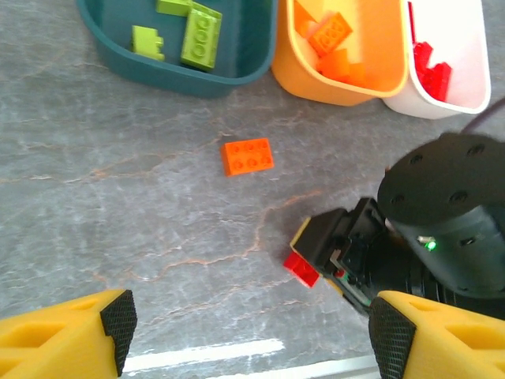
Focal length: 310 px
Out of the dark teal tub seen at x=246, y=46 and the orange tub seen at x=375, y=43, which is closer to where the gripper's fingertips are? The dark teal tub.
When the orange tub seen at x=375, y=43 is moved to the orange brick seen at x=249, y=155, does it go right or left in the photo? Left.
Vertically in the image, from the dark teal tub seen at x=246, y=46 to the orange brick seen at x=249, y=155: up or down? Down.
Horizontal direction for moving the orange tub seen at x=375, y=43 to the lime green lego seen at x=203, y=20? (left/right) Left.
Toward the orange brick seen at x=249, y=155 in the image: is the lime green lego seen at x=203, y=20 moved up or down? Down.
